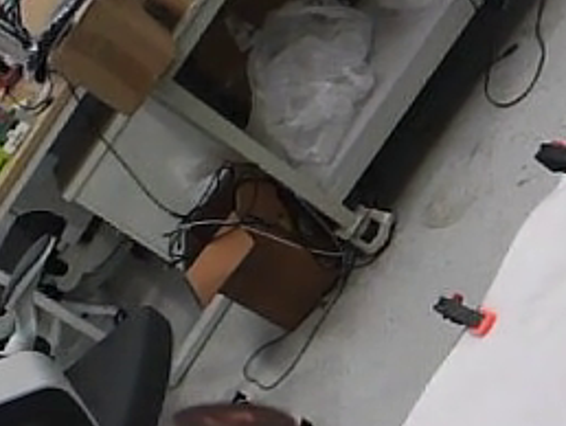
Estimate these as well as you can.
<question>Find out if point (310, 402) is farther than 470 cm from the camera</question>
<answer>no</answer>
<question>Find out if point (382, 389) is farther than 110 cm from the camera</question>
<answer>yes</answer>
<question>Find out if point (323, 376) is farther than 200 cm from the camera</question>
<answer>yes</answer>
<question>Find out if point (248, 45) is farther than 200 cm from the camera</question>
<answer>yes</answer>
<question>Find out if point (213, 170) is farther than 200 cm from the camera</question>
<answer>yes</answer>
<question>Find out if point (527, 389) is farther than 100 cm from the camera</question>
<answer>no</answer>
